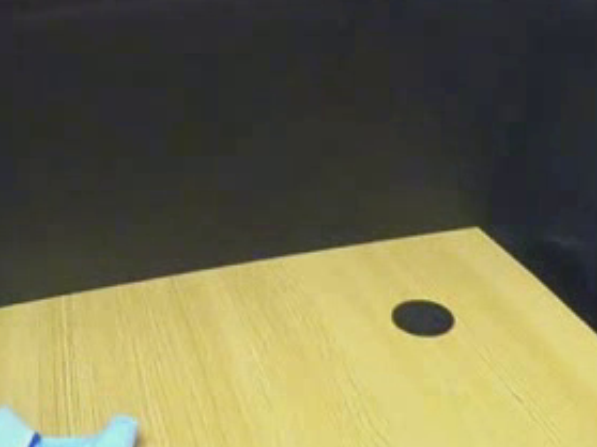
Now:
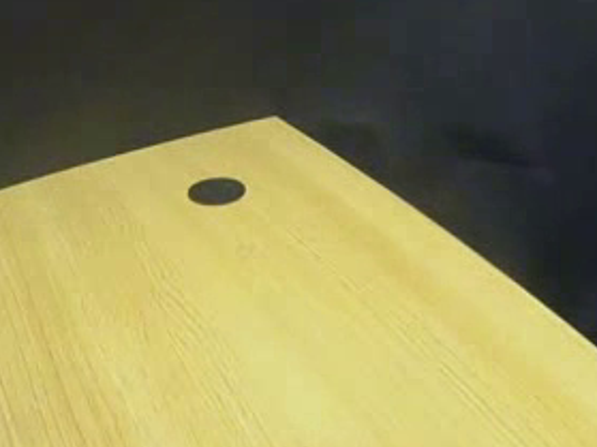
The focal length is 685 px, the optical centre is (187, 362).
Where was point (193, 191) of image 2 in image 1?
[397, 313]
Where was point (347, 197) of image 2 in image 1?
[564, 339]
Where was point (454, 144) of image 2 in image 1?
out of view
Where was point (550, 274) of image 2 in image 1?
out of view
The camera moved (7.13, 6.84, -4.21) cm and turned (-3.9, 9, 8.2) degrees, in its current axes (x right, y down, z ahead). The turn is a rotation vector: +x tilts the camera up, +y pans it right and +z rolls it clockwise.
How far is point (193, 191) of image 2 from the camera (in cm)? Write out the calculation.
Same point in image 1: (397, 313)
Lens distortion: too large to triangulate
Estimated depth: about 59.7 cm
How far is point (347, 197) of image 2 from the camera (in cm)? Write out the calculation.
Same point in image 1: (564, 339)
Lens distortion: too large to triangulate
Estimated depth: about 55.5 cm
